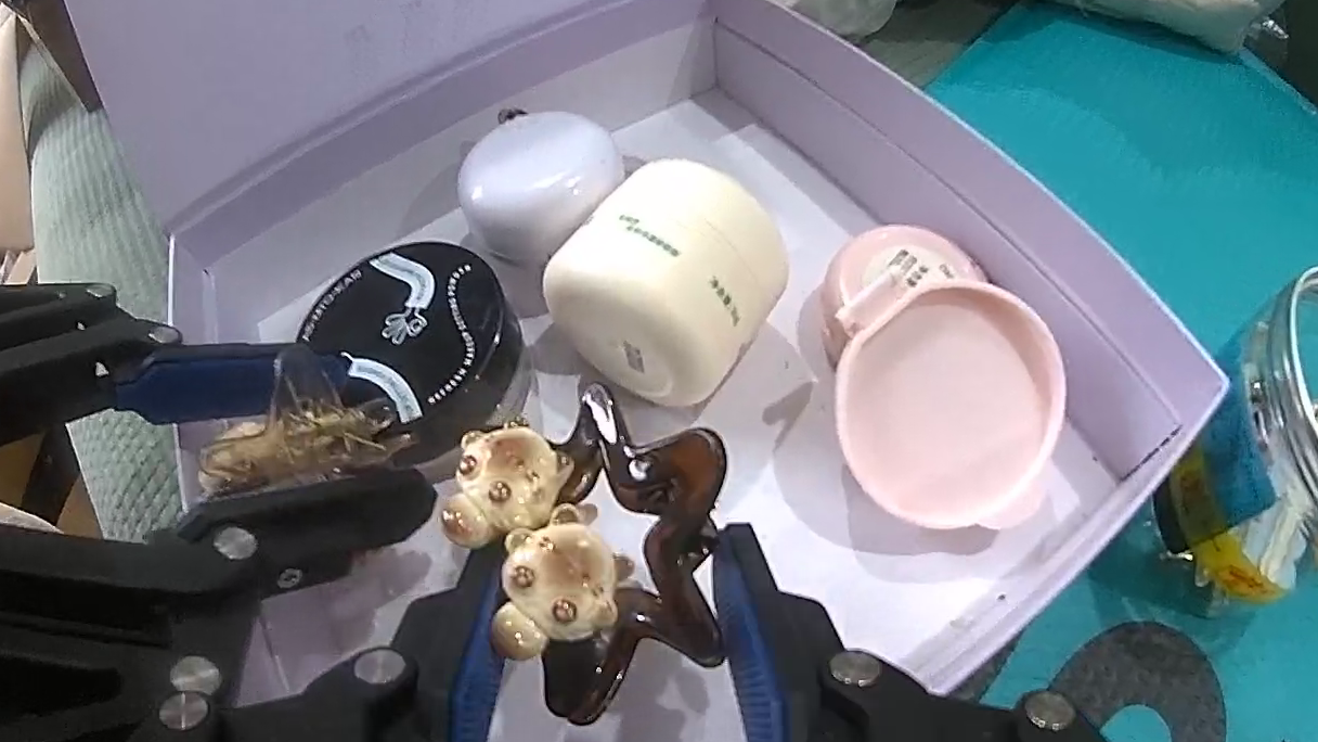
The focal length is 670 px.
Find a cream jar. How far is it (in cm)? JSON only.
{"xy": [663, 288], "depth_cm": 15.7}
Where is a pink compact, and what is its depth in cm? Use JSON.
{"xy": [946, 375], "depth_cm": 15.0}
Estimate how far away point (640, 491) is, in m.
0.121
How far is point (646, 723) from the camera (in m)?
0.150
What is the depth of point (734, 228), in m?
0.162
